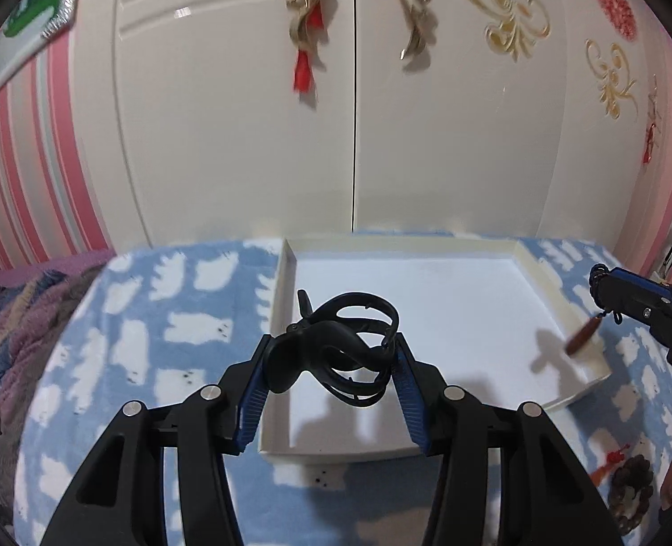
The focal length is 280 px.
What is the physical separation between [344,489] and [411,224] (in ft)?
1.106

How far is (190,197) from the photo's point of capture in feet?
1.030

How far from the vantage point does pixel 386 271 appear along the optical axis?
0.996ft

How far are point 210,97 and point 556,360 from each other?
474 millimetres

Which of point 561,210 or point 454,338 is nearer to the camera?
point 454,338

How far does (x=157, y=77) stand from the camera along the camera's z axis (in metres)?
0.212

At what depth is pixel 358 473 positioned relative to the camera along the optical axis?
0.472 feet

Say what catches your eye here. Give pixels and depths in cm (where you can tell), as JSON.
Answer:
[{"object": "dark bead bracelet", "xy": [633, 484]}, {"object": "red tassel charm", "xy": [611, 462]}, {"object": "shallow white tray", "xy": [550, 279]}, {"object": "pendant", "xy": [582, 339]}, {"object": "white wardrobe", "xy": [354, 122], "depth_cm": 29.1}]

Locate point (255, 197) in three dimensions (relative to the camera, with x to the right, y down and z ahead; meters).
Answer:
(-0.102, -0.095, 0.331)

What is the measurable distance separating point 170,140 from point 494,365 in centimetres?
42.8

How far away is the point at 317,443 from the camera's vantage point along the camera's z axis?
0.528 feet

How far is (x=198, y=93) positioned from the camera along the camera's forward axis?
0.784 feet

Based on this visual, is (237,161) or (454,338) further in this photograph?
(237,161)

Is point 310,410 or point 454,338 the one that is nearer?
point 310,410

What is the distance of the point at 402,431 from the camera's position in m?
0.168

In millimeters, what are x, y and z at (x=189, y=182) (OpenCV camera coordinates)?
(-185, -116, 302)

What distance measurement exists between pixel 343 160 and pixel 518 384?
30.8 centimetres

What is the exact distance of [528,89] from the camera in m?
0.269
